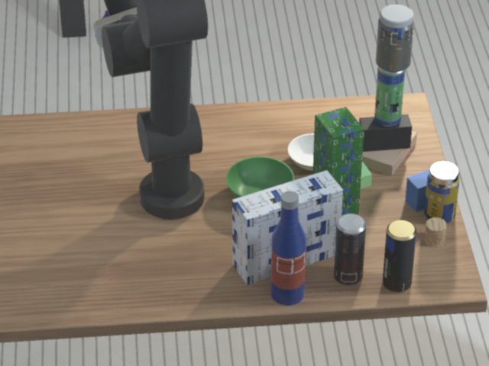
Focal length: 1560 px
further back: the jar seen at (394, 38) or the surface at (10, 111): surface at (10, 111)
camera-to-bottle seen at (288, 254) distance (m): 2.7
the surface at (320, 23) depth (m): 5.1
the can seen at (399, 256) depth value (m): 2.7
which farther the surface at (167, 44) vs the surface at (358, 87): surface at (358, 87)
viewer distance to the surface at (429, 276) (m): 2.8
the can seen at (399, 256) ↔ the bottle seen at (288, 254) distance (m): 0.2
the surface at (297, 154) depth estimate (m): 3.1
